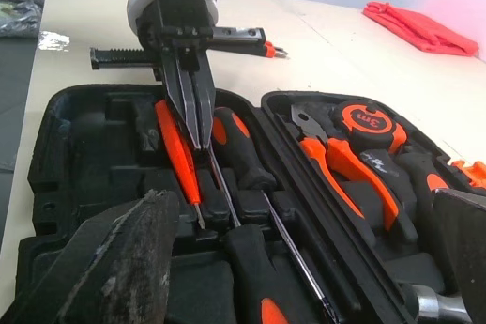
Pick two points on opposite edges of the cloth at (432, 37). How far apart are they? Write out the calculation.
Physical span ≈ 23.9 cm
Edges: (368, 4), (469, 57)
Apparent span = sqrt((469 - 368)^2 + (57 - 4)^2) = 114 px
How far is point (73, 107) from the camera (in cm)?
25.6
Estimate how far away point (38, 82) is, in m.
0.301
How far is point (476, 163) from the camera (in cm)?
32.0
